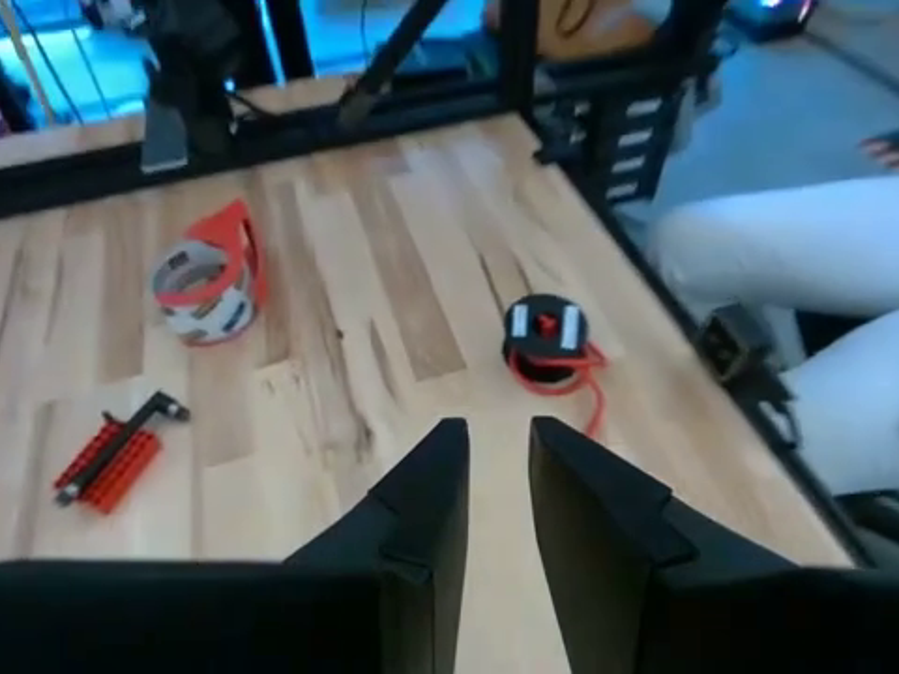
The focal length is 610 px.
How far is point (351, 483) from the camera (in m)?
0.439
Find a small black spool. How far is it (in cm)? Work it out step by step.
Location: (545, 319)
Edge pixels: (545, 294), (545, 382)
Size in pixels = 382 - 294 = 88 px
True size ~ 7.2 cm
Distance from the camera = focal length * true size / size in pixels = 610 * 7.2 / 88 = 49.9 cm
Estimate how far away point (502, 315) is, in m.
0.536
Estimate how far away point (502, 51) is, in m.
0.696
